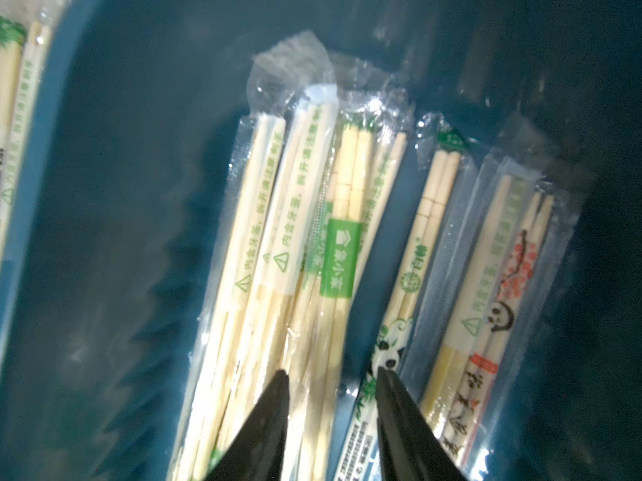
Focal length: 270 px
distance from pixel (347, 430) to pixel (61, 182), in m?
0.12 meters.
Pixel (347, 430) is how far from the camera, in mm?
117 millimeters.
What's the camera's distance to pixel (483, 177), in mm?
104 millimeters.
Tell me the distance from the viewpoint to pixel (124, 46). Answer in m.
0.06 meters.
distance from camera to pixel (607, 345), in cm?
8 centimeters.
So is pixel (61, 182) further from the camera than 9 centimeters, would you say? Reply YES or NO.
NO.
